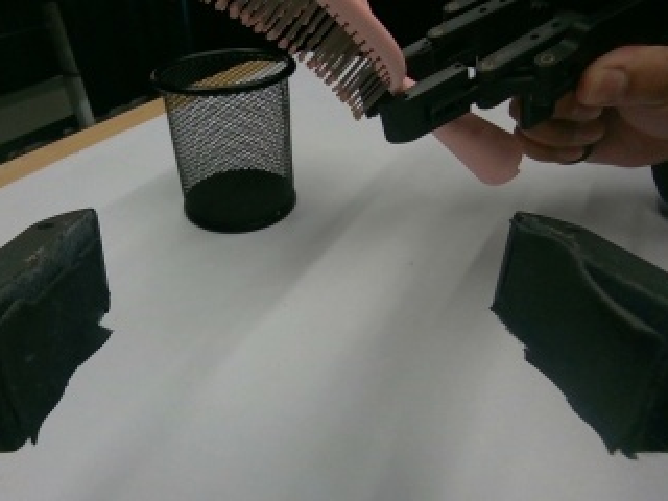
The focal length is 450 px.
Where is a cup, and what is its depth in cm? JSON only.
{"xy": [232, 134], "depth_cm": 27.2}
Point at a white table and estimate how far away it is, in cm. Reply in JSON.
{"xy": [299, 353], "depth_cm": 22.3}
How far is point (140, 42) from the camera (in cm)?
236.9
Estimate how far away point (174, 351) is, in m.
0.229
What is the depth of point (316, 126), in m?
0.458
